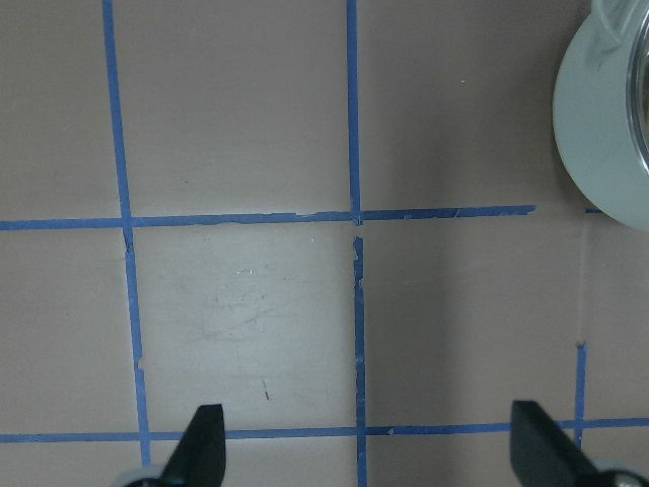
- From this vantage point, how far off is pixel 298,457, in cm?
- Somewhere near 52 centimeters.
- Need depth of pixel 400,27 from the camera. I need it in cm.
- About 46 centimeters from the camera.
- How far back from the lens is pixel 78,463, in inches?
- Roughly 21 inches from the viewpoint.
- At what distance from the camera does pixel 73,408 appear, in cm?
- Close to 52 centimeters.
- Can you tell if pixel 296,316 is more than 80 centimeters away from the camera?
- Nope.
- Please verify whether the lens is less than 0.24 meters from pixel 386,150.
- Nope.
